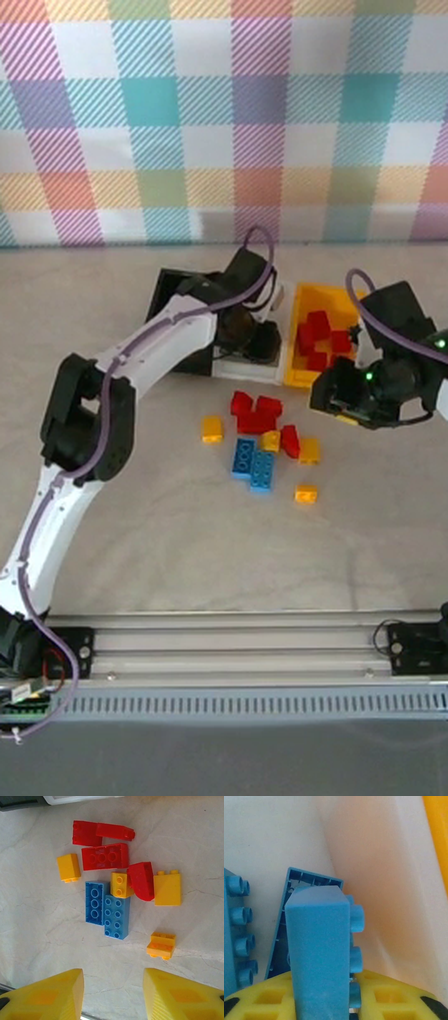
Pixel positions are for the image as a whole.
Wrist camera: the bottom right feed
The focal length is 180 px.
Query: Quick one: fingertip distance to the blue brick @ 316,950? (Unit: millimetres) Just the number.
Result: 43
